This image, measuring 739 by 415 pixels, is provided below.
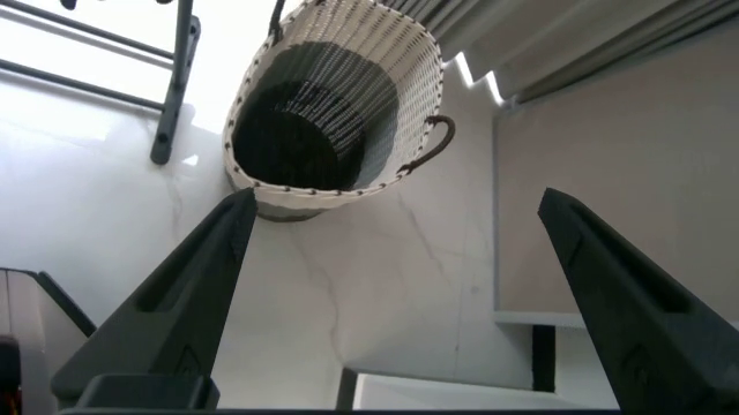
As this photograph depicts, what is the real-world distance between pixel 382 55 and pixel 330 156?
0.324m

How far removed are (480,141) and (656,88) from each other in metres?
0.550

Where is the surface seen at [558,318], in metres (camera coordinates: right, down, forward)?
(0.584, 0.345, 1.154)

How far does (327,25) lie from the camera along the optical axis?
754 millimetres

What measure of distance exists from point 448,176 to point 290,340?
0.753 metres

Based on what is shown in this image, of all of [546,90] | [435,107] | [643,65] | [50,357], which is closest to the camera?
[50,357]

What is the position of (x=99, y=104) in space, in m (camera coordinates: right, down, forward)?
(-0.600, -0.230, 0.820)

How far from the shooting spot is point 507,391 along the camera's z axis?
1129 millimetres

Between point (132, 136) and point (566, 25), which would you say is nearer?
point (132, 136)

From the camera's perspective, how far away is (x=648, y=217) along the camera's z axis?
103.8 centimetres

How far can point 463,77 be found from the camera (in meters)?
1.453

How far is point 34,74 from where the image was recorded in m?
0.759

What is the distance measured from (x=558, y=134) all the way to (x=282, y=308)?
3.500 feet

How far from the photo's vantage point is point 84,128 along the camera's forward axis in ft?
2.621

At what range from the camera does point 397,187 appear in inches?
47.28

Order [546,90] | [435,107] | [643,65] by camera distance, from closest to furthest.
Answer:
[435,107], [643,65], [546,90]

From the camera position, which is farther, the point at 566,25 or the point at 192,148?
the point at 566,25

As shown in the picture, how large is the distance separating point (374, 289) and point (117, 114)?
78.4cm

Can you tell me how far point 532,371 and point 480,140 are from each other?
34.59 inches

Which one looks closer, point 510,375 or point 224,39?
point 224,39

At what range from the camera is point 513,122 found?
4.711 ft

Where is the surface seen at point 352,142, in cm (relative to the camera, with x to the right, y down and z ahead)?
(-4.6, -17.8, 102.3)

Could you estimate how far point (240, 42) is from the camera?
101.5 centimetres
